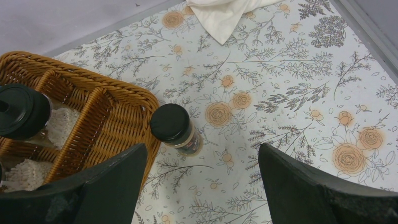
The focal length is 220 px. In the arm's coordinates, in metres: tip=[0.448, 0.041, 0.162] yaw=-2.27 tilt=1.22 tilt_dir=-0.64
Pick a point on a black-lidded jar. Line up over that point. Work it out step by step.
Black-lidded jar: at (171, 125)
Going straight down, the gripper lands at: (220, 172)
Error right in the picture ≈ -0.039 m
Error up in the picture ≈ 0.036 m
Picture right, in the arm's axes = (cos(yaw), sin(yaw)) = (cos(-2.27), sin(-2.27)) = (-0.644, -0.765)
Picture up, in the arm's axes = (-sin(yaw), cos(yaw)) = (0.765, -0.644)
Move = error right × picture right + error up × picture up = -0.039 × (-0.644, -0.765) + 0.036 × (0.765, -0.644) = (0.053, 0.007) m
Target = tip + move = (0.448, 0.041) + (0.053, 0.007) = (0.501, 0.048) m
Distance to move = √(0.053² + 0.007²) = 0.053 m
Already lined up (within 0.02 m)? 0.053 ≥ 0.02, so no
